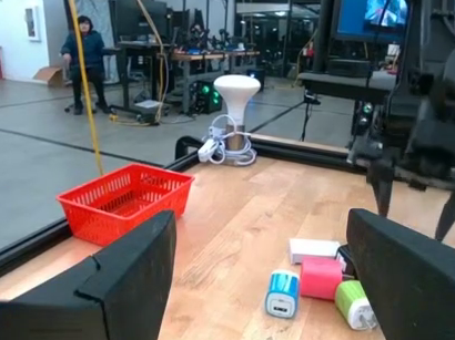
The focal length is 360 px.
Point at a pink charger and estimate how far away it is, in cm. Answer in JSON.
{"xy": [321, 270], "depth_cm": 37.1}
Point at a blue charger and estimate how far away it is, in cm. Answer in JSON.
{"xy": [284, 286], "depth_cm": 35.2}
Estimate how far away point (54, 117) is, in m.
4.407
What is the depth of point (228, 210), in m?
0.547
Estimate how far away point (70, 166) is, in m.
2.950
